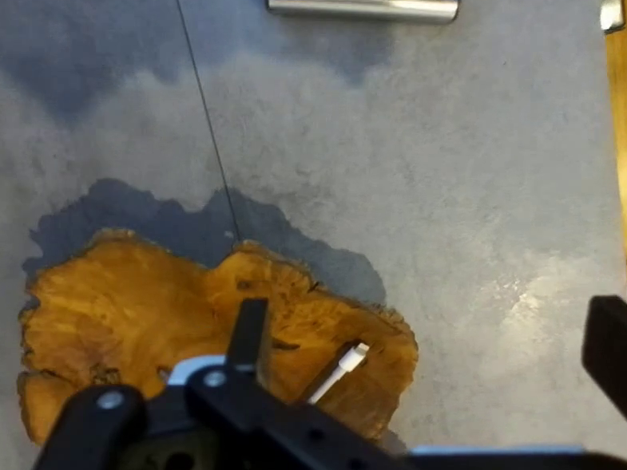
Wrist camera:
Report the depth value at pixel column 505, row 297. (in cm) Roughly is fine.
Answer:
35 centimetres
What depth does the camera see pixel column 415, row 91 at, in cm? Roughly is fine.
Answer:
33 centimetres
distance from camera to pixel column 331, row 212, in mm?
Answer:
352 millimetres
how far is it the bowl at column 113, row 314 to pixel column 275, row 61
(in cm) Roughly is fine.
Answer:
17 centimetres
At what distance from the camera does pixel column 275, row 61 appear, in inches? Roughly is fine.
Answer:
13 inches
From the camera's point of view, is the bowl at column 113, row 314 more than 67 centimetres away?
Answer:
Nope
